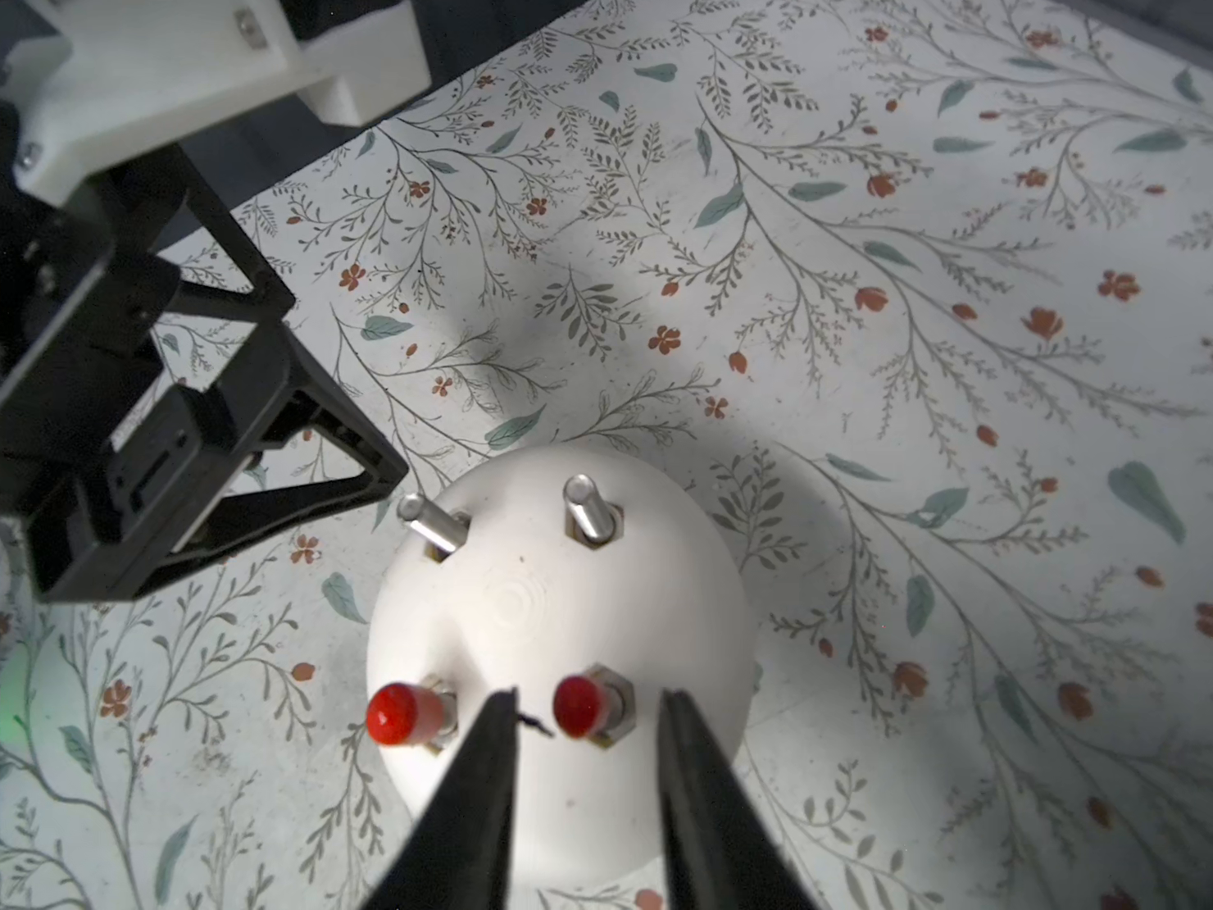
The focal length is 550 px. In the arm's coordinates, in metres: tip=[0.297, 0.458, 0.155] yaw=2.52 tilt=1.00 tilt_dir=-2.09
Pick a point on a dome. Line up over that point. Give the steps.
Dome: pixel (562, 607)
Where the gripper would land: (652, 741)
Offset right in the image ~ -0.012 m
Offset up in the image ~ 0.024 m
Image right, in the arm's axes = (cos(yaw), sin(yaw)) = (cos(2.52), sin(2.52)) = (-0.813, 0.582)
Image up, in the arm's axes = (-sin(yaw), cos(yaw)) = (-0.582, -0.813)
Move = offset right * image right + offset up * image up = -0.012 * (-0.813, 0.582) + 0.024 * (-0.582, -0.813) = (-0.004, -0.026) m
New position = tip + move = (0.297, 0.458) + (-0.004, -0.026) = (0.293, 0.432) m
Length of the move = sqrt((-0.004)**2 + (-0.026)**2) = 0.026 m
Lined up before the move (within 0.02 m)? 0.026 >= 0.02, so no
